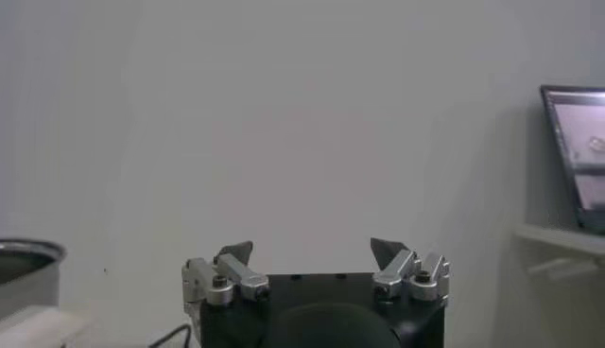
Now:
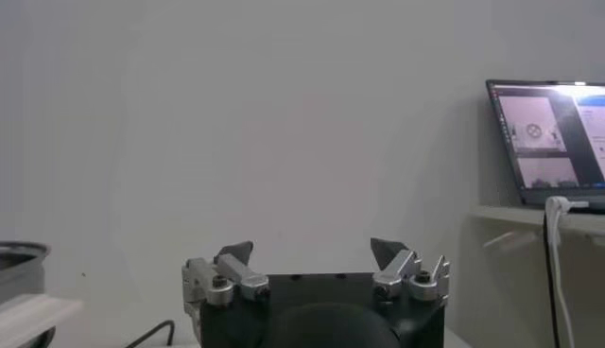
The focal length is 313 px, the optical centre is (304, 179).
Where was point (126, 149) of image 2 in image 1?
[153, 148]
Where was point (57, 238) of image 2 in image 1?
[83, 234]
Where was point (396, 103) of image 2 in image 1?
[437, 109]
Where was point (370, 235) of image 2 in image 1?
hidden
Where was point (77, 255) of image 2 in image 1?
[102, 252]
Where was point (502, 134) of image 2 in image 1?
[557, 148]
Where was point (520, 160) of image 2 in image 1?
[578, 177]
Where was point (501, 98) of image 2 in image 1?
[557, 107]
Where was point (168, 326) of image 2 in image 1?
[186, 330]
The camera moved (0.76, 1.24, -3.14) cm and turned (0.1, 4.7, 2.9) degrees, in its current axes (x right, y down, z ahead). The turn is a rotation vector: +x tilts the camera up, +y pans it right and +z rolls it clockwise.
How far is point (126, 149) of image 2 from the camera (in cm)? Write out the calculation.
Match in image 1: (153, 148)
Lens distortion: small
Corrected for the turn = (153, 148) rotated by (-0.1, -4.7, -2.9) degrees = (119, 156)
Shift in x = 119 − 126 = -7 px, too small to triangulate
Depth by eye ≈ 53.7 cm
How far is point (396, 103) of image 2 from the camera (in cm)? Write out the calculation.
Match in image 1: (437, 109)
Lens distortion: small
Corrected for the turn = (437, 109) rotated by (-0.1, -4.7, -2.9) degrees = (404, 106)
Shift in x = 404 − 396 = 8 px, too small to triangulate
Depth by eye ≈ 63.8 cm
